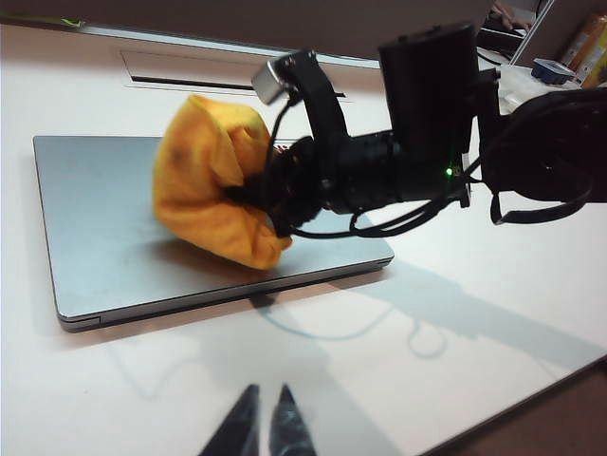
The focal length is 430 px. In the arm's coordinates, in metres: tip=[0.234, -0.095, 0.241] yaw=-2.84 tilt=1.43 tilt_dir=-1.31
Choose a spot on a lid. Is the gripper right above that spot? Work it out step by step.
Lid: pixel (96, 208)
Spot straight below the gripper: below the image
Gap right in the image ~ -0.146 m
Gap up in the image ~ 0.269 m
Image right, in the arm's axes = (cos(yaw), sin(yaw)) = (cos(-2.84), sin(-2.84)) = (-0.955, -0.297)
Image up, in the arm's axes = (-sin(yaw), cos(yaw)) = (0.297, -0.955)
Move = gap right * image right + gap up * image up = -0.146 * (-0.955, -0.297) + 0.269 * (0.297, -0.955) = (0.219, -0.214) m
Target = tip + move = (0.234, -0.095) + (0.219, -0.214) = (0.453, -0.309) m
Length of the move = sqrt(0.219**2 + (-0.214)**2) = 0.306 m
Lined up (within 0.02 m)? 0.306 >= 0.02, so no
